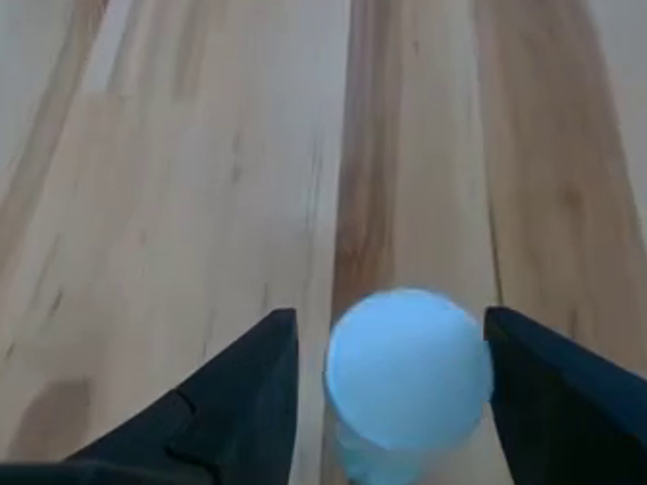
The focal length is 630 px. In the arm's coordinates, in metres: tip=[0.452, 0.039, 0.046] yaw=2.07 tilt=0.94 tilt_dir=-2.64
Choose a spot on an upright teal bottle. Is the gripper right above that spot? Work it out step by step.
Upright teal bottle: at (409, 383)
Spot straight below the gripper: (402, 331)
Gap right in the picture ≈ 0.000 m
Gap up in the picture ≈ -0.013 m
Picture right, in the arm's axes = (cos(yaw), sin(yaw)) = (cos(2.07), sin(2.07)) = (-0.479, 0.878)
Picture up, in the arm's axes = (-sin(yaw), cos(yaw)) = (-0.878, -0.479)
Move = gap right × picture right + gap up × picture up = 0.000 × (-0.479, 0.878) + (-0.013) × (-0.878, -0.479) = (0.011, 0.006) m
New position = tip + move = (0.452, 0.039) + (0.011, 0.006) = (0.463, 0.045) m
Distance to move = √(0.011² + 0.006²) = 0.013 m
Lined up (within 0.02 m)? 0.013 < 0.02, so yes
